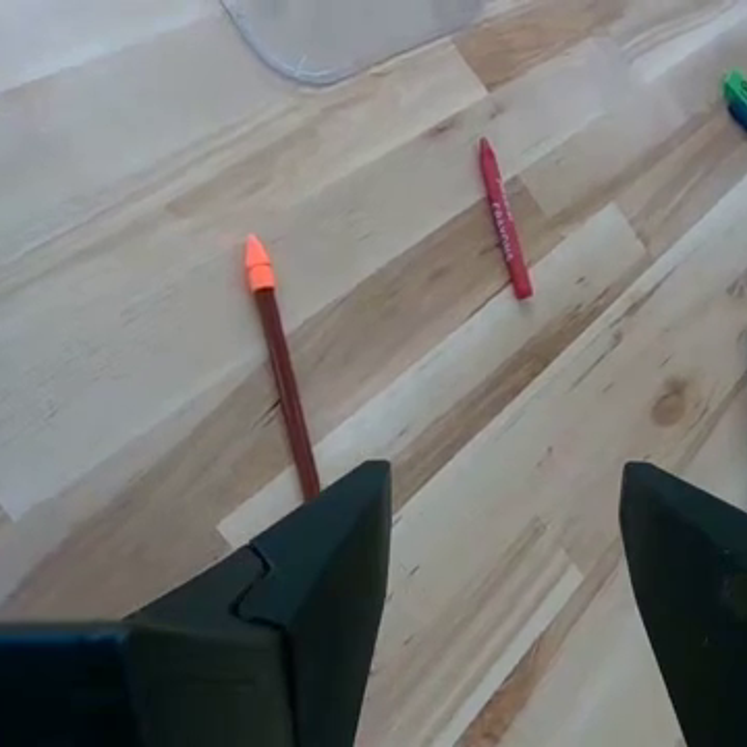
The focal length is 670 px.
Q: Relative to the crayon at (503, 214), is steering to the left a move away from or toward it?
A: away from
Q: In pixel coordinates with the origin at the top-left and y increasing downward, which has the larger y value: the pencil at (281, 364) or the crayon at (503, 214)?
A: the pencil
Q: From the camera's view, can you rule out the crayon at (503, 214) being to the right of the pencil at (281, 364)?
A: no
